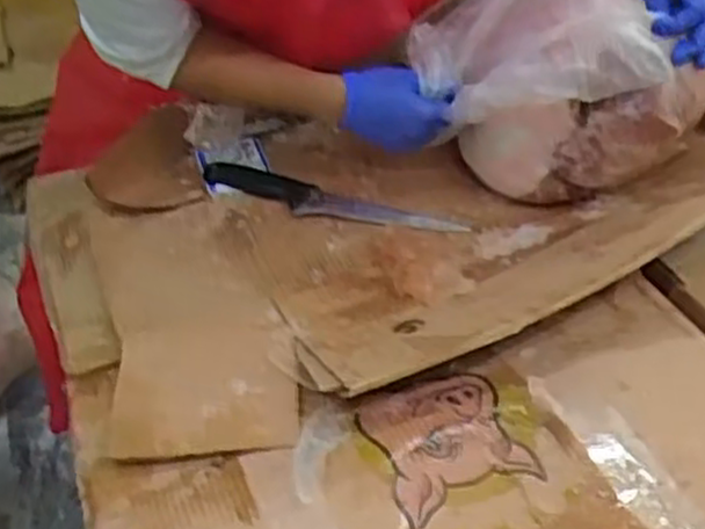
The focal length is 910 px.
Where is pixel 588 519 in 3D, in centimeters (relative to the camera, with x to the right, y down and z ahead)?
(18.2, 19.6, 69.9)

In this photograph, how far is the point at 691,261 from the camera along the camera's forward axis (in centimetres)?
91.7

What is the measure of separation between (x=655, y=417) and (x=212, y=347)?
0.403 m

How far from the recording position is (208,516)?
0.705 meters

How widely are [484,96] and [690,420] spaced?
1.170 feet

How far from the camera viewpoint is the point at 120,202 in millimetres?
999

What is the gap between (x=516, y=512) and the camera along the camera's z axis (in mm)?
710

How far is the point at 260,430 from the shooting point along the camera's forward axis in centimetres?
77.1

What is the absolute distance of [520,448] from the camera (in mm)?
757

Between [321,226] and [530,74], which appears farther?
[321,226]

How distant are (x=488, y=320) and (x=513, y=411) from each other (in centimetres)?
8.1

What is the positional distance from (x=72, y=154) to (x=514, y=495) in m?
0.813

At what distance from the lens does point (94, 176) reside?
991 millimetres

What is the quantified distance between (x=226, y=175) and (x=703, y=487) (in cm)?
59.7

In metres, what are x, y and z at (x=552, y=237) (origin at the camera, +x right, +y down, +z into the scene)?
(0.213, -0.029, 0.967)

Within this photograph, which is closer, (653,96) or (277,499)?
(277,499)

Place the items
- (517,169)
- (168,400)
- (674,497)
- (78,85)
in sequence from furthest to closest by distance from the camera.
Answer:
(78,85) > (517,169) > (168,400) > (674,497)

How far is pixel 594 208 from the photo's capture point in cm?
100.1

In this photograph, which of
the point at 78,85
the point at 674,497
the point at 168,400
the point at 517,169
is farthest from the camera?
the point at 78,85

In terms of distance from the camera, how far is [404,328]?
844mm

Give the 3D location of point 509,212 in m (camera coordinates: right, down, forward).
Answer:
(0.175, -0.057, 1.011)

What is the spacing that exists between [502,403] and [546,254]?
0.190m

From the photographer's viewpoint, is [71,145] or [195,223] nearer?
[195,223]
